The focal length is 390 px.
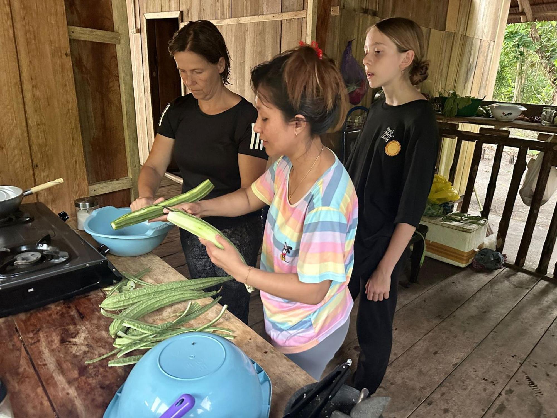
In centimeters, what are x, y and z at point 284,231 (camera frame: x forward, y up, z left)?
(142, -8, -2)

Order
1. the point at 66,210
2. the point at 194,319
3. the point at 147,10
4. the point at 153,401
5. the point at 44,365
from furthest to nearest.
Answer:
the point at 147,10 → the point at 66,210 → the point at 194,319 → the point at 44,365 → the point at 153,401

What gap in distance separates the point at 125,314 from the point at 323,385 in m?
0.76

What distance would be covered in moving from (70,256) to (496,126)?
464 cm

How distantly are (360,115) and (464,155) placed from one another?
104 inches

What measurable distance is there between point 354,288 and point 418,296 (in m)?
1.68

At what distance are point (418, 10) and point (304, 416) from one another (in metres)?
5.32

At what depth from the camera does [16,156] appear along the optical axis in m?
2.27

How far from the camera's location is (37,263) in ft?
4.57

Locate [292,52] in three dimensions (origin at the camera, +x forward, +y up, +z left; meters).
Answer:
(1.25, 0.51, -0.05)

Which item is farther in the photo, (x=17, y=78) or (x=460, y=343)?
(x=460, y=343)

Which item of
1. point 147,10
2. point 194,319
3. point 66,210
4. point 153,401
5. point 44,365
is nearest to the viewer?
point 153,401

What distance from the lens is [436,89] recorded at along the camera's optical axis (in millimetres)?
5477

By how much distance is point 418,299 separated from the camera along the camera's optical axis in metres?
3.59

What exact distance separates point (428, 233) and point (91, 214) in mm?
3605

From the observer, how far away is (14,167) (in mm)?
2279

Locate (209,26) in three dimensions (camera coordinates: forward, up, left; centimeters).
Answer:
(196, 93, 35)

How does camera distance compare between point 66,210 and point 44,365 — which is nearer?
point 44,365

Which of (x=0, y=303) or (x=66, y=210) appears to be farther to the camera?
(x=66, y=210)

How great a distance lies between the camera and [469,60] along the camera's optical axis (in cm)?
592

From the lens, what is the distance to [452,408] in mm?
2385

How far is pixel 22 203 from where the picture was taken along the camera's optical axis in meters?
2.14

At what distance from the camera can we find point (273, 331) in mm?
1518
